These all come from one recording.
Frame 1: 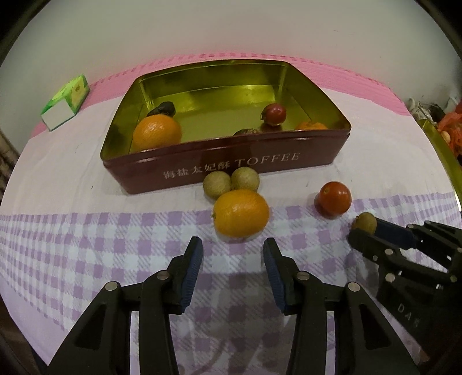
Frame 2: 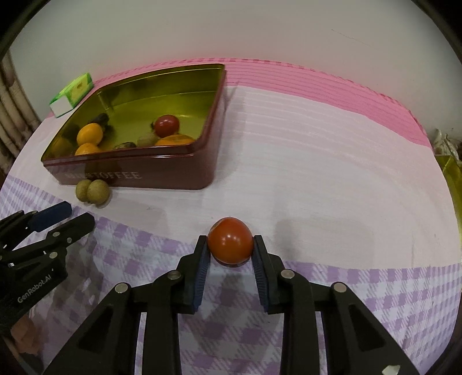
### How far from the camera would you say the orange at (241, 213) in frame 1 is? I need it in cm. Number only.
11.9

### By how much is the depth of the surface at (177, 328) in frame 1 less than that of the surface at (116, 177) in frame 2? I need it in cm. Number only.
4.0

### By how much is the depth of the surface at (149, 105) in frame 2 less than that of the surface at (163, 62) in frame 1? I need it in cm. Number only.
9.0

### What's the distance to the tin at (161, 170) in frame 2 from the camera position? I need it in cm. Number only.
13.2

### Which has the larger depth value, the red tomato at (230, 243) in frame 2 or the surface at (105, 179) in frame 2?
surface at (105, 179) in frame 2

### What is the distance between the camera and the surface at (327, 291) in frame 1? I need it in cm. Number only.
6.8

